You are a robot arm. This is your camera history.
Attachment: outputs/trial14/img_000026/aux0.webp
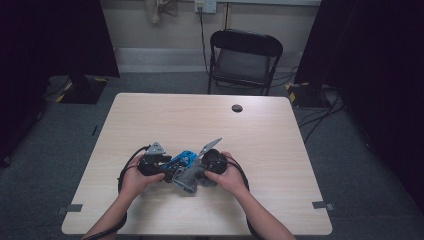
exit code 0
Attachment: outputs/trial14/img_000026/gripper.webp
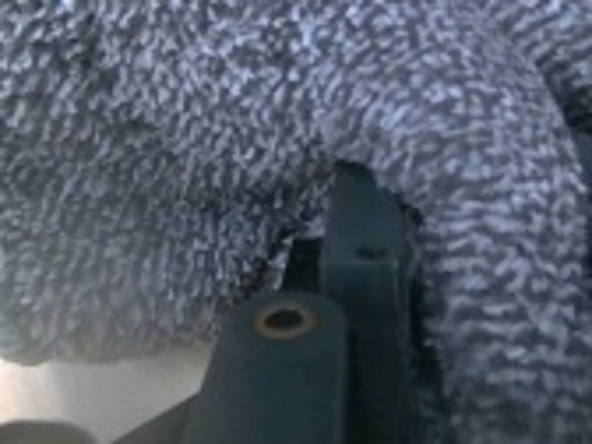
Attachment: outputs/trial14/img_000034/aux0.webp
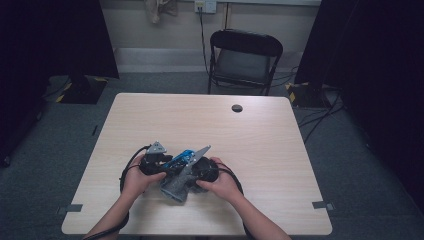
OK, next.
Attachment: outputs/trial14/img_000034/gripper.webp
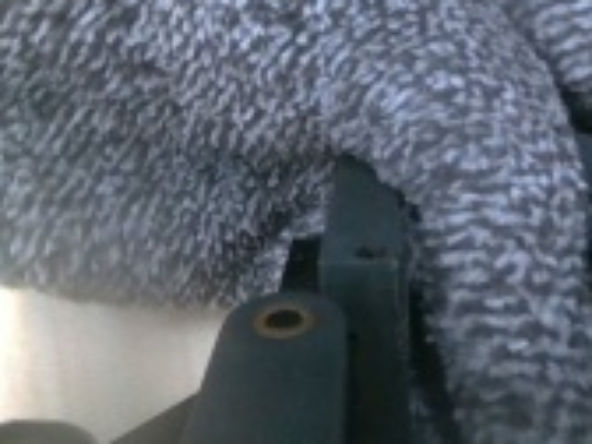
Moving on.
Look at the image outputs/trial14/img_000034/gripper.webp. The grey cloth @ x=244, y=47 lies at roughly 8.3 cm from the camera.
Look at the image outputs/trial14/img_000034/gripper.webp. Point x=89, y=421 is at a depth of 12.9 cm.
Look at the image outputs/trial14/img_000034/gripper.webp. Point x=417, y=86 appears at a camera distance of 7.9 cm.
